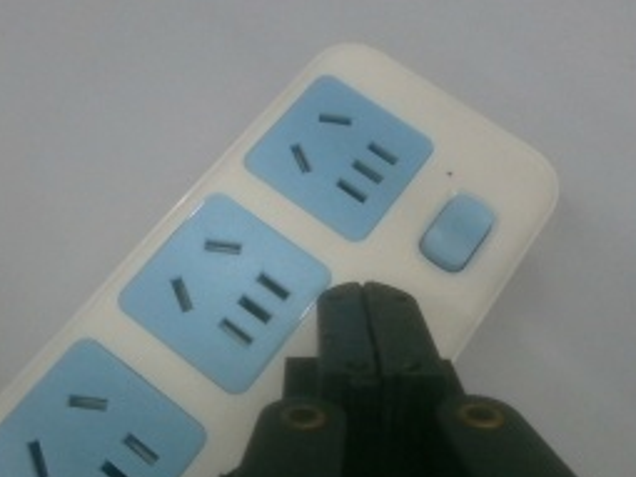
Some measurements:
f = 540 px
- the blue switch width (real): 0.011 metres
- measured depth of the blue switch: 0.115 metres
